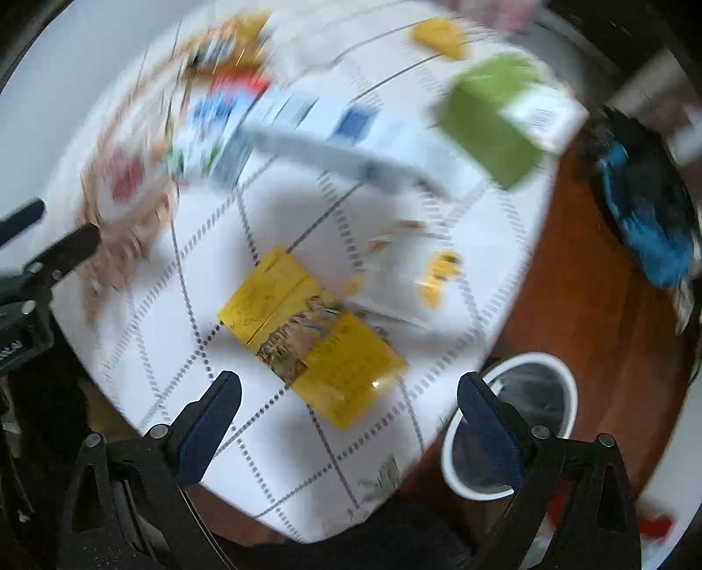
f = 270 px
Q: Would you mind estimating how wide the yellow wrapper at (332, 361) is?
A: 2.3 inches.
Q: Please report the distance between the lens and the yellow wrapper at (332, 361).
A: 6.3 inches.
